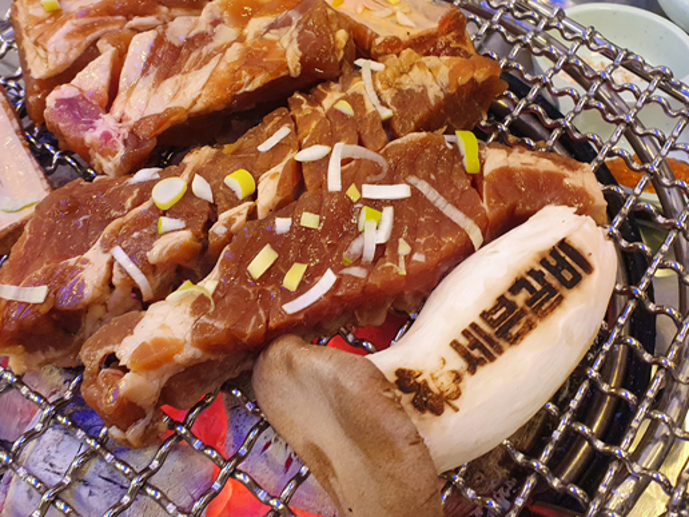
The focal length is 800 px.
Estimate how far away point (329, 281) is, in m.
0.256
